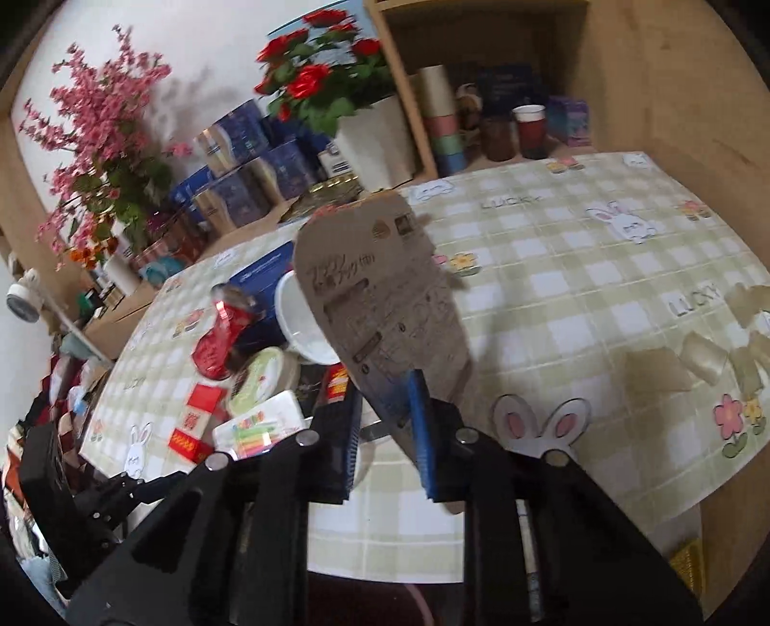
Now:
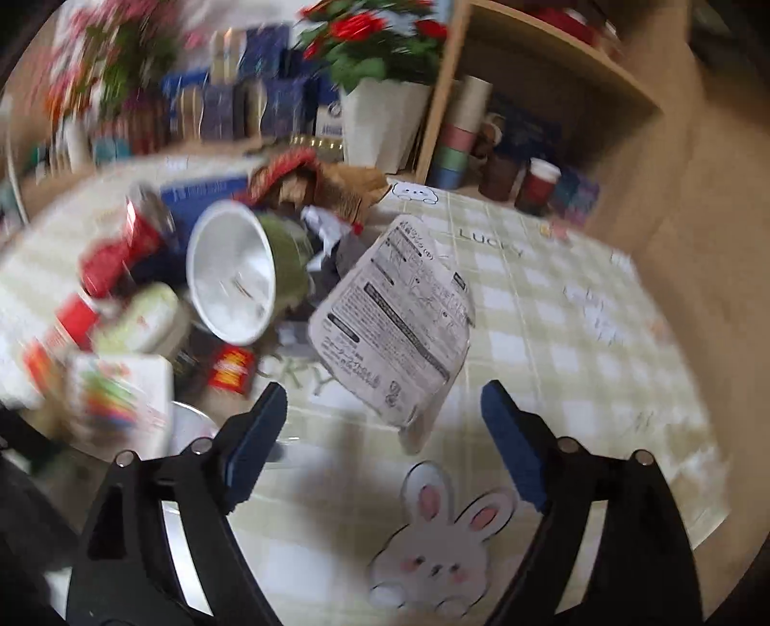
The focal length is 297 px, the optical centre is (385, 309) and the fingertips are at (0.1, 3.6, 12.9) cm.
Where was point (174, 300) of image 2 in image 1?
[280, 353]
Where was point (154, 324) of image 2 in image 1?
[270, 375]
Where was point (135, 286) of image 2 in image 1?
[242, 358]
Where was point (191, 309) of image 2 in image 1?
[295, 354]
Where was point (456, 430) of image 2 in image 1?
[522, 363]
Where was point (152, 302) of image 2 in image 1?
[263, 361]
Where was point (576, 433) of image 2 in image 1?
[631, 333]
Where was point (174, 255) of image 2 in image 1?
[265, 322]
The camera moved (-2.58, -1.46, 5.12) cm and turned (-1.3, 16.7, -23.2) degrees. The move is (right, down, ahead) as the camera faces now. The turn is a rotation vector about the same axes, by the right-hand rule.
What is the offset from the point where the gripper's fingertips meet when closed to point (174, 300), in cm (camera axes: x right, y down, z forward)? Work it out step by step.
Same point in image 1: (280, 353)
Lens distortion: too large to triangulate
Depth ~ 16.0 cm
Right of the camera ~ -13.9 cm
Down from the camera ~ -0.6 cm
From the fingertips = (right, down, depth) - fingertips = (-13.9, -0.6, 16.0) - (0.1, 3.6, 12.9) = (-14.0, -4.2, 3.1) cm
Between the fingers? no
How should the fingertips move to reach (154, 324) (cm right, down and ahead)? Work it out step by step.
Same point in image 1: (270, 375)
Lens distortion: too large to triangulate
Depth ~ 14.3 cm
Right of the camera ~ -14.3 cm
Down from the camera ~ 1.0 cm
From the fingertips = (right, down, depth) - fingertips = (-14.3, 1.0, 14.3) - (0.1, 3.6, 12.9) = (-14.4, -2.6, 1.4) cm
Between the fingers? no
